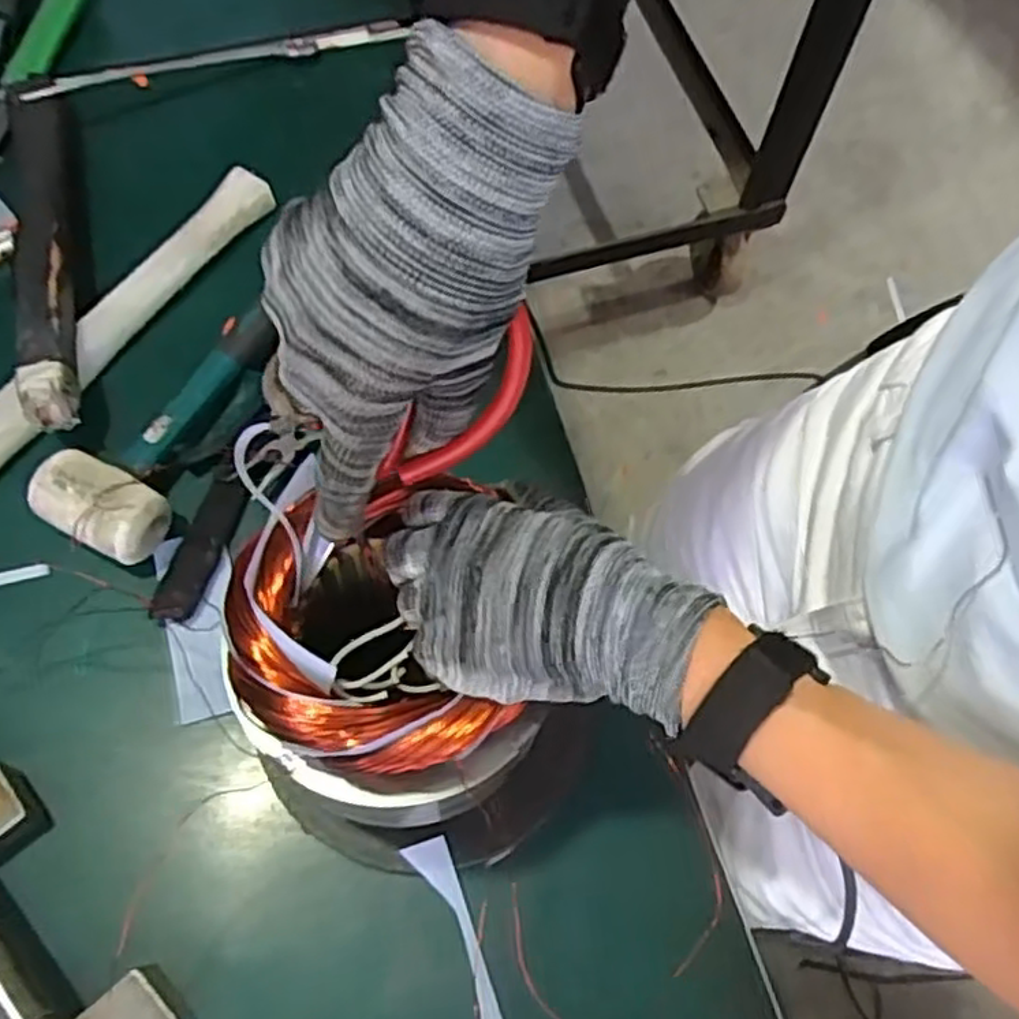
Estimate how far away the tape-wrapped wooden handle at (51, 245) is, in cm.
58.7
